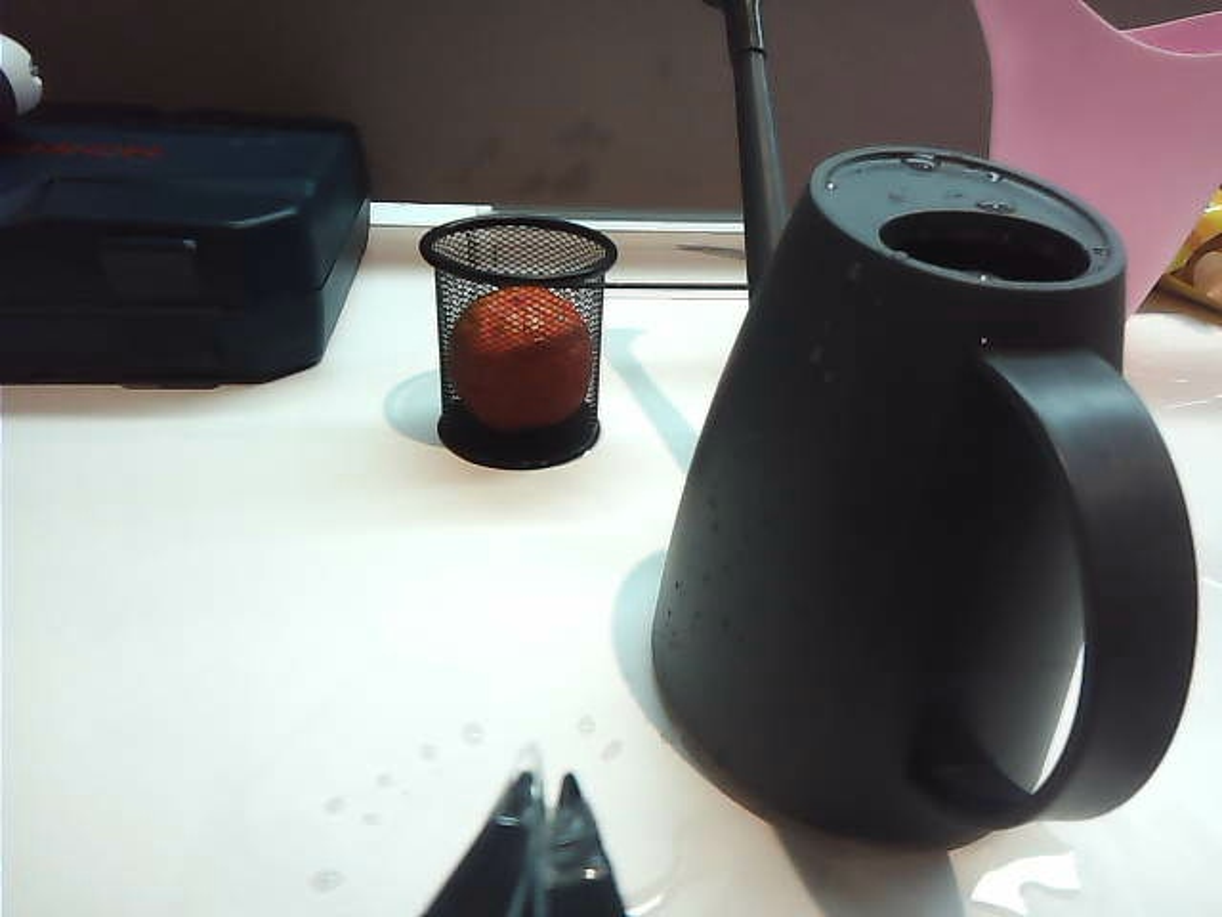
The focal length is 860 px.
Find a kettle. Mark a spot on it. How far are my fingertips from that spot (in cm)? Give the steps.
Where the fingertips would meet: at (542, 808), depth: about 9.5 cm
Kettle: at (930, 507), depth: about 20.3 cm
Ahead = object depth - fingertip depth = 20.3 - 9.5 = 10.8 cm
Right of the fingertips: about 8.0 cm
Down from the fingertips: about -2.7 cm
Straight-line distance = sqrt(ahead^2 + right^2 + down^2) = sqrt(10.8^2 + 8.0^2 + (-2.7)^2) = 13.7 cm
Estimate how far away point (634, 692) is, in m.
0.300
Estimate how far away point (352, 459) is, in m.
0.413
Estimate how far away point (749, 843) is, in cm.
25.4
